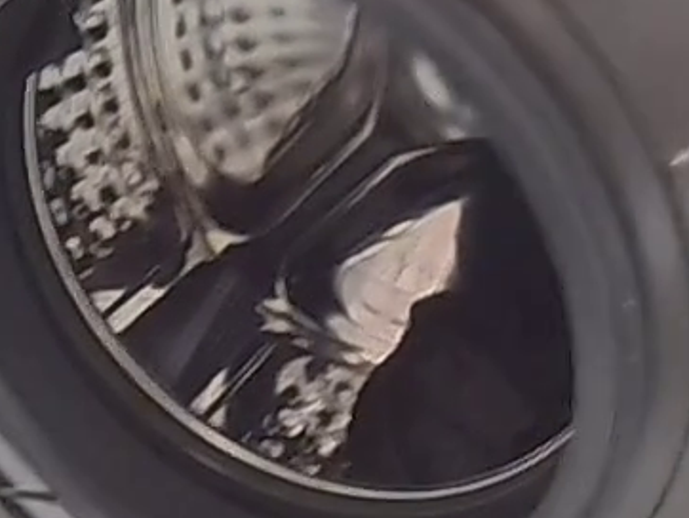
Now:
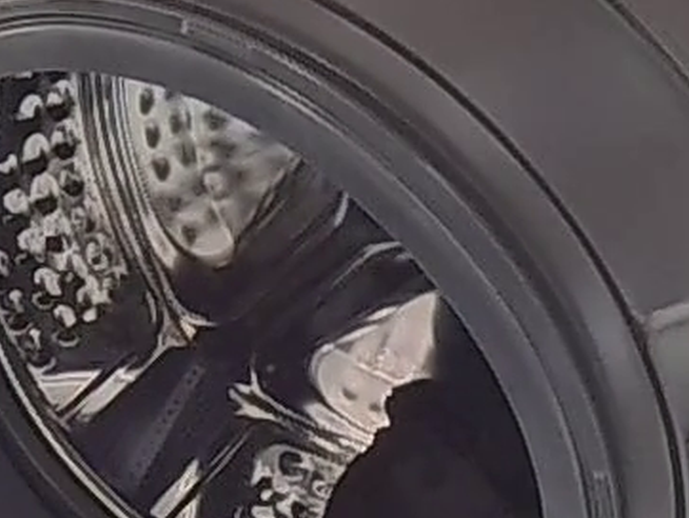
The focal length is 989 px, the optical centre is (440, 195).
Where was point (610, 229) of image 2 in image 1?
[641, 77]
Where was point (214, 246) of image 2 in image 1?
[243, 165]
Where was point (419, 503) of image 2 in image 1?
[441, 397]
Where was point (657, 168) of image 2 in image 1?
[684, 19]
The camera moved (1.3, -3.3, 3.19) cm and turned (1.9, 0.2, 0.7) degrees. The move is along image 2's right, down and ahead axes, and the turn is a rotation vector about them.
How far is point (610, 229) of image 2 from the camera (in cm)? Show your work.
Match in image 1: (641, 77)
Lens distortion: small
With the camera's turn undone = (641, 77) rotated by (-1.9, -0.2, -0.7) degrees = (635, 108)
Parallax in y = 108 − 229 = -121 px
Pixels from centre = 108 − 195 = -87 px
Depth = (focal length × move down − pixels from centre × move ahead) ÷ parallax = (989 × (-3.3) − (-87) × 3.19) ÷ (-121) = (-3263.7 − (-277.53)) ÷ (-121) = -2986.17 ÷ (-121) = 24.7 cm
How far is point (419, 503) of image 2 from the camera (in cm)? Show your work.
Match in image 1: (441, 397)
Lens distortion: too large to triangulate
Depth by eye ≈ 54.8 cm
